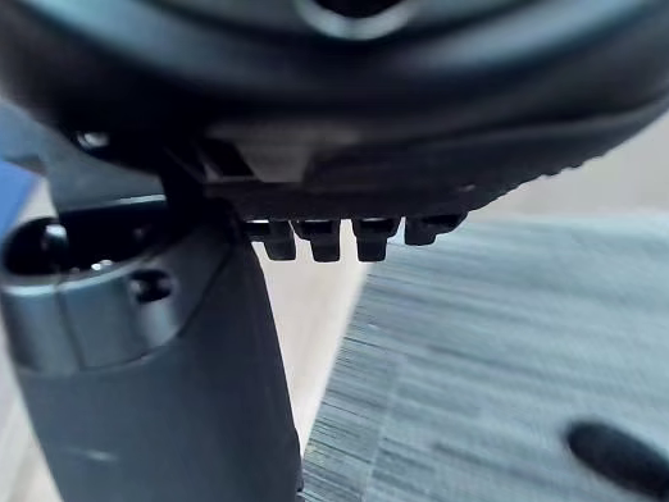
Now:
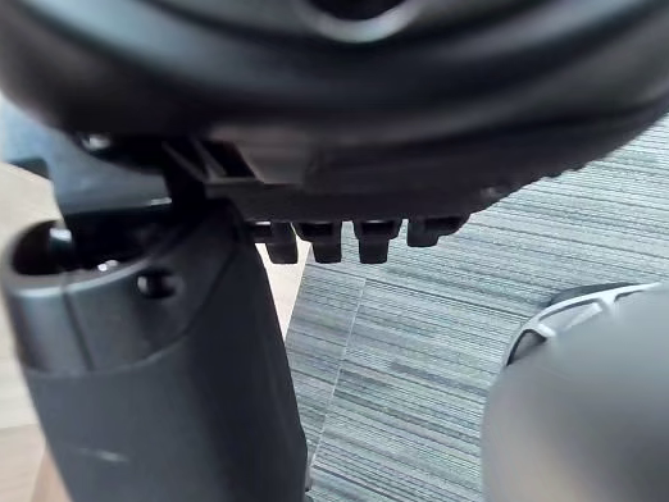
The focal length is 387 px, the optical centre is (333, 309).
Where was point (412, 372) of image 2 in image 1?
[455, 457]
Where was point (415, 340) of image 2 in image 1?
[459, 422]
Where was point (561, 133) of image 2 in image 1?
on the gripper
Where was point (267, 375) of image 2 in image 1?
on the gripper
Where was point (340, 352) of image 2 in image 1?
[378, 431]
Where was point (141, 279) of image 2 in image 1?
on the gripper
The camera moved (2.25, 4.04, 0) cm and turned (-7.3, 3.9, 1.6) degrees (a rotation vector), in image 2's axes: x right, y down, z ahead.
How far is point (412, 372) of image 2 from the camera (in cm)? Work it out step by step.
In image 1: (455, 457)
Lens distortion: small
Corrected for the turn = (455, 457) rotated by (7.3, -3.9, -1.6) degrees = (426, 398)
Disparity in y = 398 − 372 = 26 px
Pixels from centre = 398 − 309 = 89 px
Depth = (focal length × move down − pixels from centre × move ahead) ÷ disparity = (387 × 4.04 − 89 × 0) ÷ 26 = (1563.48 − 0) ÷ 26 = 1563.48 ÷ 26 = 60.1 cm
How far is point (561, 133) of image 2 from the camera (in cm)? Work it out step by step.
In image 1: it moves with the camera, so can't triangulate
Depth ≈ 5.3 cm
